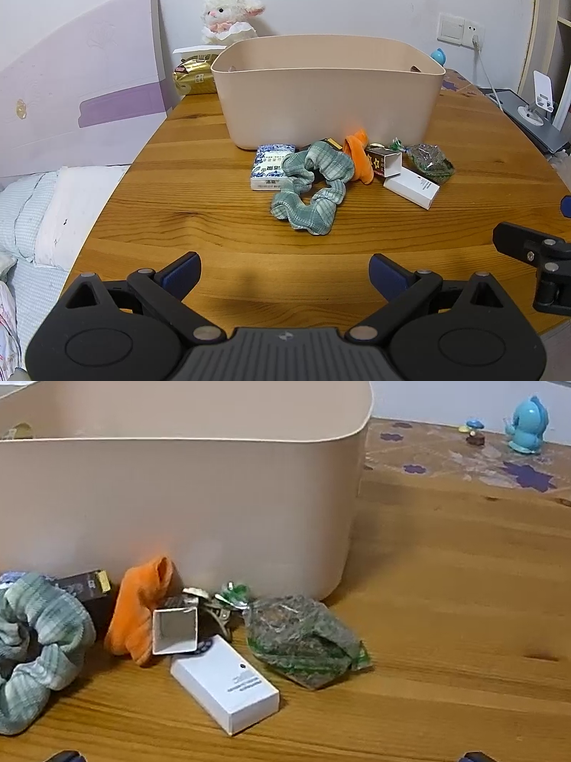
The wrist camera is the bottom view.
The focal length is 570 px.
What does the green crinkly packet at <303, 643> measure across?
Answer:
4.6 cm
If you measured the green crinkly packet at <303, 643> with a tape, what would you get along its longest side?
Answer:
7.0 cm
